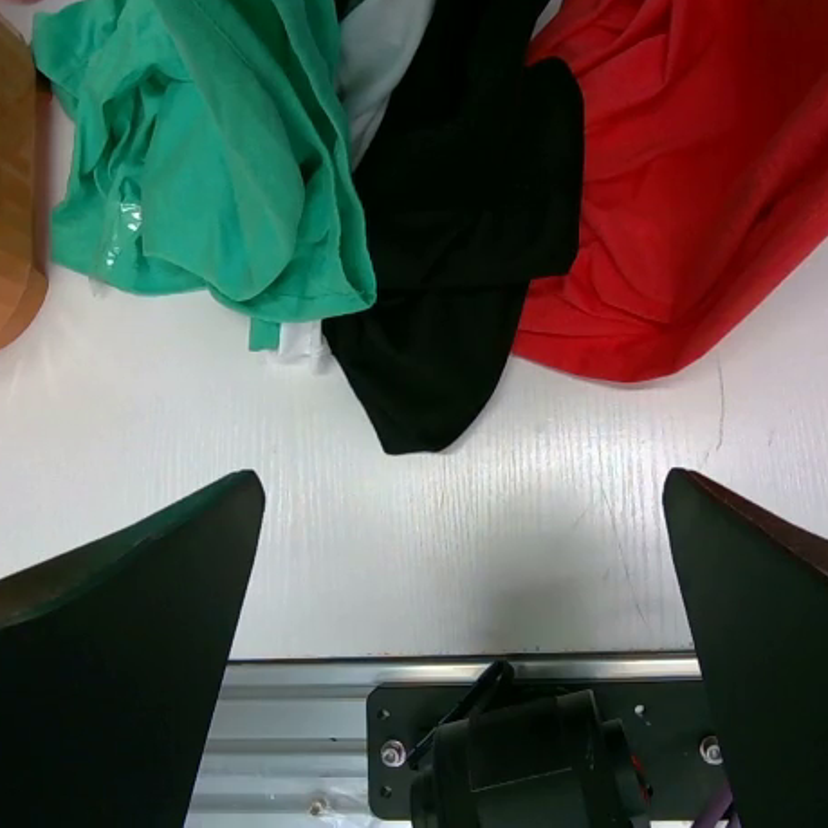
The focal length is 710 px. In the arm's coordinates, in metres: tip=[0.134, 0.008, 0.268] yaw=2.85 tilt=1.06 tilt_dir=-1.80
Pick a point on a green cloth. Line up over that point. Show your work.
Green cloth: at (145, 215)
Where the gripper would land: (515, 511)
Error right in the image ~ -0.212 m
Error up in the image ~ 0.170 m
Image right, in the arm's axes = (cos(yaw), sin(yaw)) = (cos(2.85), sin(2.85)) = (-0.958, 0.287)
Image up, in the arm's axes = (-sin(yaw), cos(yaw)) = (-0.287, -0.958)
Move = error right * image right + error up * image up = -0.212 * (-0.958, 0.287) + 0.170 * (-0.287, -0.958) = (0.154, -0.224) m
New position = tip + move = (0.134, 0.008) + (0.154, -0.224) = (0.288, -0.216) m
Length of the move = sqrt(0.154**2 + (-0.224)**2) = 0.272 m
Lined up to begin with (within 0.02 m)? 0.272 >= 0.02, so no
